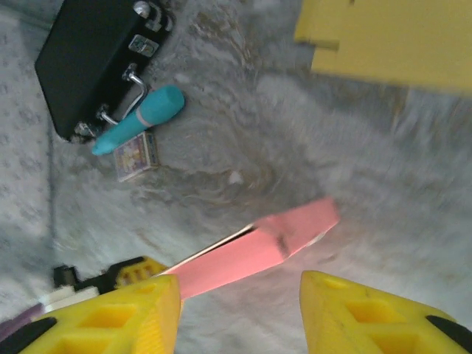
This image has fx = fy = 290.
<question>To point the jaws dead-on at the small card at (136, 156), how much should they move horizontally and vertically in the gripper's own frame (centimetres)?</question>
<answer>16.1 cm to the left, 9.6 cm down</answer>
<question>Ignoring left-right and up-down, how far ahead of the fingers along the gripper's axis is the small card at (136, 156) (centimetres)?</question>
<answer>about 36.5 cm</answer>
